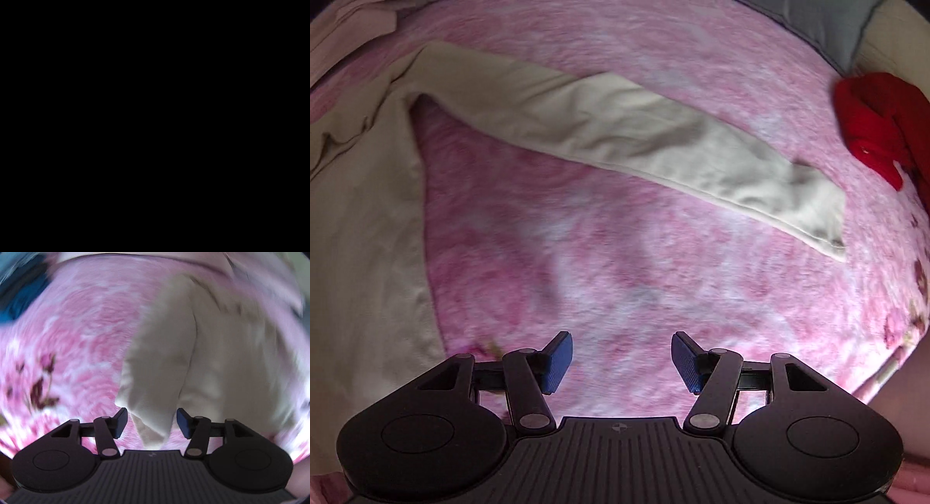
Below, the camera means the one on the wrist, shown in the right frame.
<question>Is pixel (477,433) more than 10 centimeters from where the picture was taken?
(A) No (B) Yes</question>
<answer>(A) No</answer>
<question>how far away is pixel (490,418) from the camera in this shot
(A) 5.4 centimeters (B) 9.8 centimeters</question>
<answer>(A) 5.4 centimeters</answer>
<question>What's the camera's distance to pixel (749,450)?
(A) 8.0 centimeters (B) 4.5 centimeters</question>
<answer>(B) 4.5 centimeters</answer>
<question>Estimate how far from the lens pixel (836,396) is.
(A) 11.1 centimeters (B) 5.5 centimeters (C) 22.6 centimeters</question>
<answer>(B) 5.5 centimeters</answer>
<question>Work out how far pixel (626,495) is from the camera's viewpoint.
(A) 6.5 centimeters (B) 11.2 centimeters (C) 3.7 centimeters</question>
<answer>(C) 3.7 centimeters</answer>
